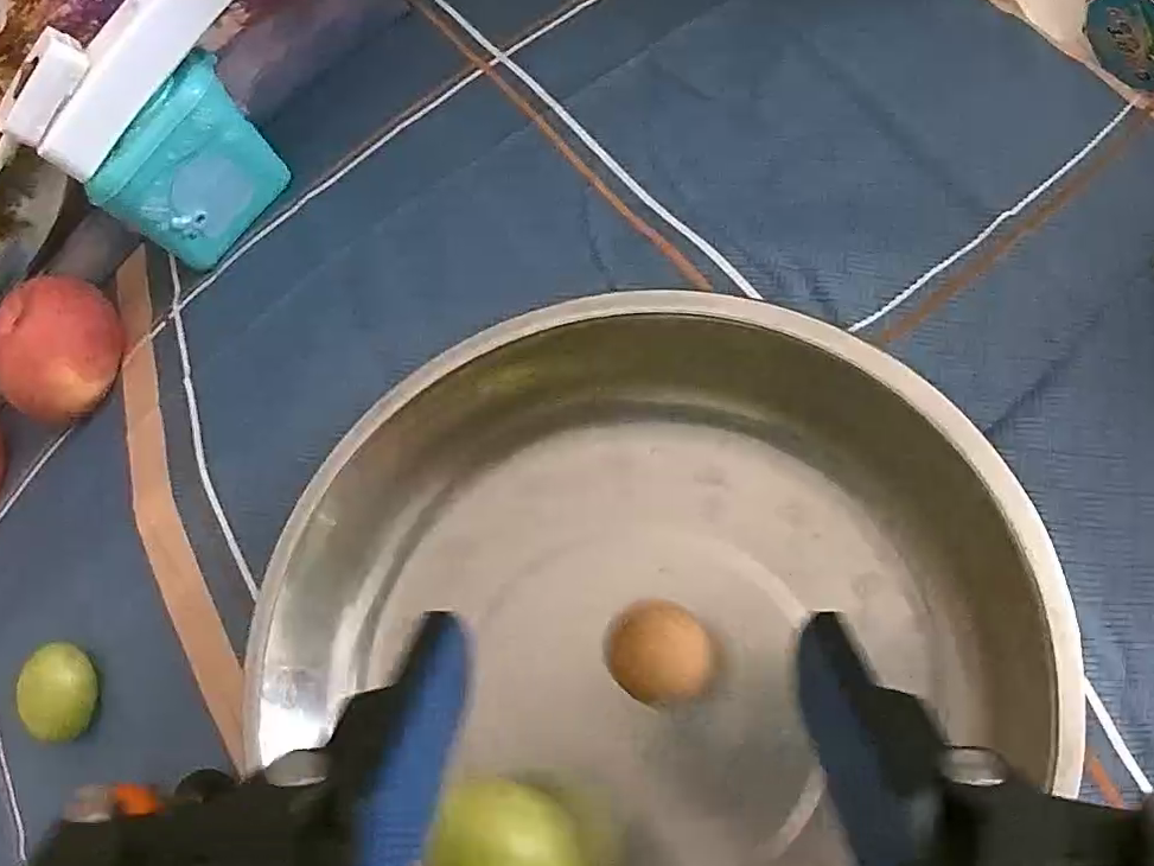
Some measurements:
Input: For a robot that picked up the green fruit at pixel (510,861), which way would it carry it to reach the steel bowl at pixel (867,386), left or right in the frame?
(1) left (2) right
Output: 2
Input: I need to know whether the small brown round fruit at pixel (658,653) is too wide for fingers that open to 2 cm. Is it?
(1) Yes (2) No
Output: 1
Input: The small brown round fruit at pixel (658,653) stays put; if you carried the steel bowl at pixel (867,386) there, would you move it right or left across the image?
(1) right (2) left
Output: 2
Input: Compared to the green fruit at pixel (510,861), which way vertically is the small brown round fruit at pixel (658,653) in the image, down or up?
(1) down (2) up
Output: 2
Input: To be placed on the green fruit at pixel (510,861), does the steel bowl at pixel (867,386) have to go down or up in the frame?
(1) up (2) down
Output: 2
